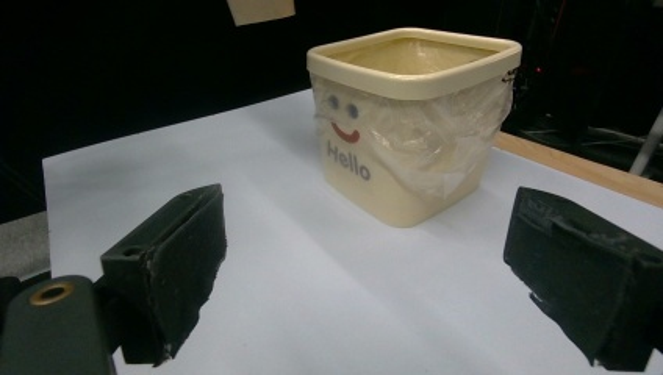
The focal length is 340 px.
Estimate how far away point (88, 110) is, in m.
0.743
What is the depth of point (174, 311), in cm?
6.8
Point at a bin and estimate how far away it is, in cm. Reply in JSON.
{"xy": [413, 92], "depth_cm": 24.9}
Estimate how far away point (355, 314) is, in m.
0.250
